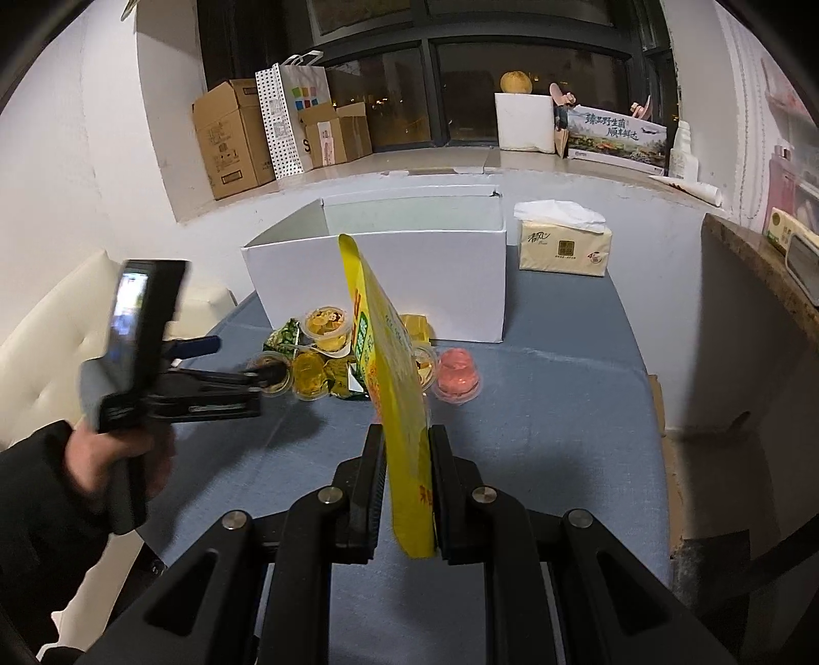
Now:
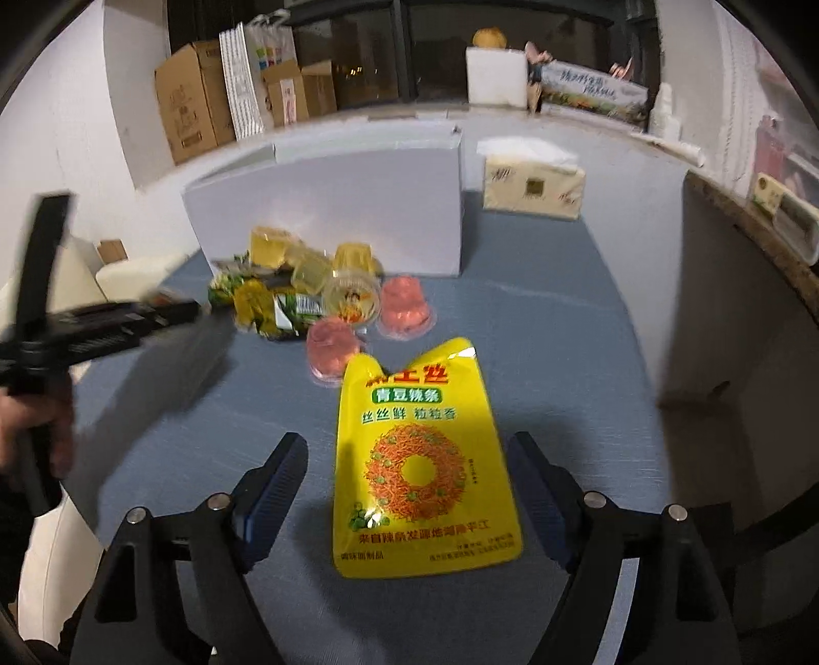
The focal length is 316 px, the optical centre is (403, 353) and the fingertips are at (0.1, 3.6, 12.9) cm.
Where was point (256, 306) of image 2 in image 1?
[328, 370]
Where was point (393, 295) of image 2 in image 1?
[449, 366]
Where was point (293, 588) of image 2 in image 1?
[368, 604]
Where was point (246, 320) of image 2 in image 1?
[315, 379]
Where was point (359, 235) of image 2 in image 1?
[413, 304]
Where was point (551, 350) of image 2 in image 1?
[578, 411]
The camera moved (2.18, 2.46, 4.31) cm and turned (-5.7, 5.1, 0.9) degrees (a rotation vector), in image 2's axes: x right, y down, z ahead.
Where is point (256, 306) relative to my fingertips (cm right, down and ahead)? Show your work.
Same point in image 1: (328, 370)
Lens distortion: too large to triangulate
Depth by eye ≈ 22.2 cm
Right of the camera ≈ -11.4 cm
Down from the camera ≈ -3.6 cm
From the fingertips = (right, down, depth) − fingertips = (-11.4, -3.6, 22.2) − (0.1, 3.6, 12.9) = (-11.5, -7.2, 9.3) cm
Would closing now pinch that exact spot? no
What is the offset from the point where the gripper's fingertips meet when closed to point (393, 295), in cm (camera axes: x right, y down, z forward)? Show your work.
Same point in image 1: (449, 366)
Lens distortion: small
Corrected for the turn = (449, 366) rotated by (5.7, -5.1, -0.9) degrees = (421, 334)
Parallax in y = 334 − 295 = 39 px
Pixels from centre = 334 − 353 = -19 px
Depth = (focal length × move down − pixels from centre × move ahead) / parallax = (316 × 2.46 − (-19) × 4.31) / 39 = (777.36 − (-81.89)) / 39 = 859.25 / 39 = 22.0 cm
Right of the camera = (x − centre x) × depth / focal length = (393 − 403) × 22.0 / 316 = -0.7 cm
Down from the camera = (y − centre y) × depth / focal length = (295 − 353) × 22.0 / 316 = -4.0 cm
From the fingertips = (right, down, depth) − fingertips = (-0.7, -4.0, 22.0) − (0.1, 3.6, 12.9) = (-0.8, -7.6, 9.1) cm
Would closing now pinch that exact spot? no
